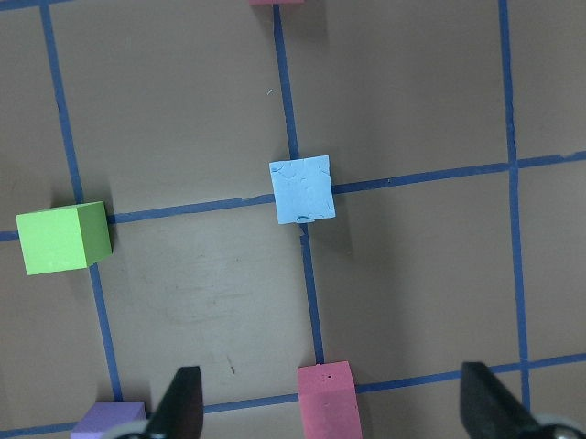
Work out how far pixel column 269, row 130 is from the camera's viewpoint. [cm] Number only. 46.5
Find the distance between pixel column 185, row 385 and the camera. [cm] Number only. 13.0
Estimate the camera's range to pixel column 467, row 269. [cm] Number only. 48.8
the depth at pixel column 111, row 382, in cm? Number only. 49.8
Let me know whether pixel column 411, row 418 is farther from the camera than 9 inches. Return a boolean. True
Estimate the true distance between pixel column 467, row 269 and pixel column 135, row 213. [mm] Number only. 381
